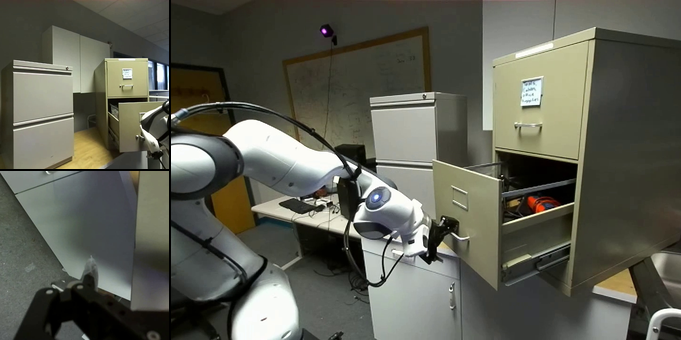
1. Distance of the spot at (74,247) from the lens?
Around 32.5 in
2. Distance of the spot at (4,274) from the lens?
Around 41.2 in
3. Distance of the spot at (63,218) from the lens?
Around 27.7 in
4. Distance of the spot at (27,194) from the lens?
Around 31.0 in
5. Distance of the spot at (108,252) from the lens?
Around 25.0 in
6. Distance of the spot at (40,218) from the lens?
Around 34.4 in
